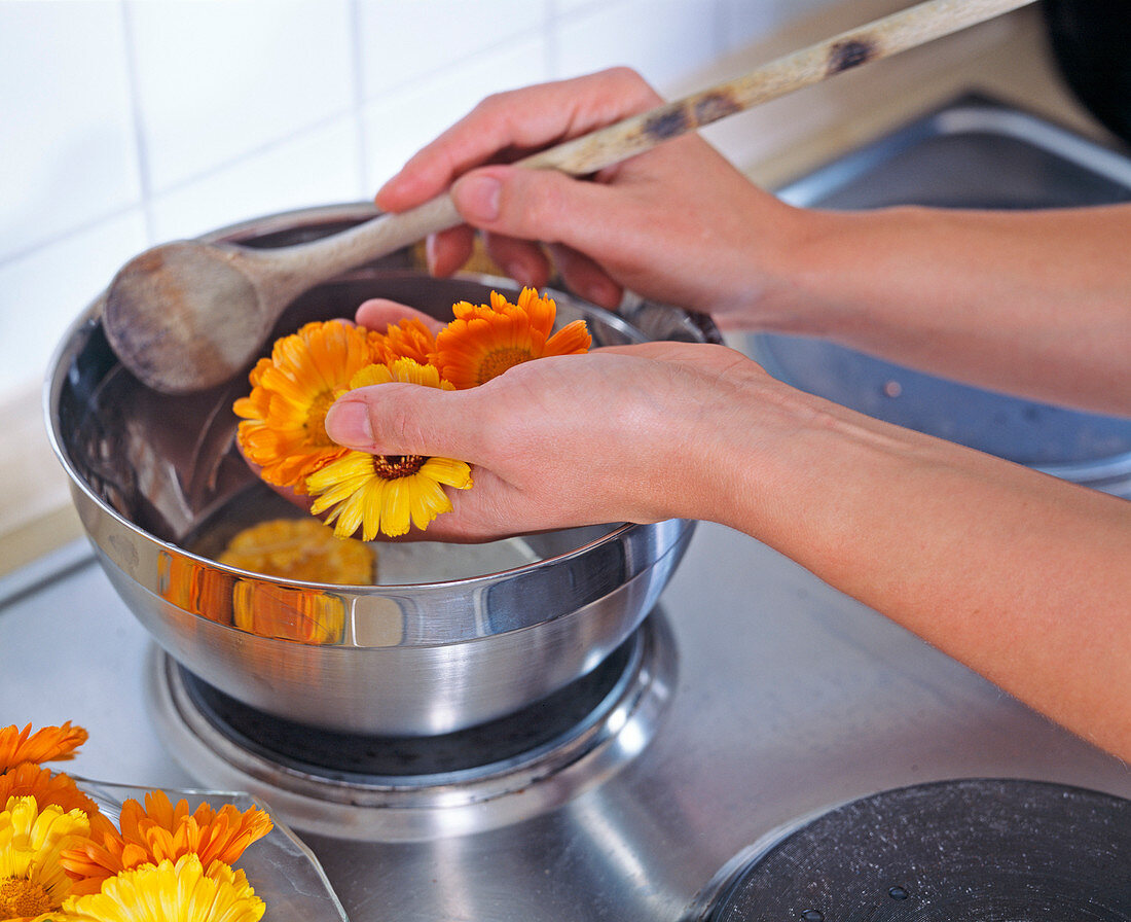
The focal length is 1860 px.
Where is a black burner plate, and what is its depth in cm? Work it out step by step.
Position in the image: (408, 750)
Opposite edges: (222, 733), (595, 709)
Size in the image = √((595 - 222)² + (733 - 709)²) = 374 px
True size ≈ 14.0 cm
Depth = focal length × true size / size in the image = 1860 × 14.0 / 374 = 69.6 cm
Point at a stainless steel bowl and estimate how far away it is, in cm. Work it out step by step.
Position in the image: (340, 630)
Opposite edges: (51, 435), (630, 630)
Size in the image = √((630 - 51)² + (630 - 435)²) = 611 px
True size ≈ 21.0 cm
Depth = focal length × true size / size in the image = 1860 × 21.0 / 611 = 63.9 cm
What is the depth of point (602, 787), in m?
0.695
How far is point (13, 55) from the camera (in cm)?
71.6
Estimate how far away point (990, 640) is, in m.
0.578
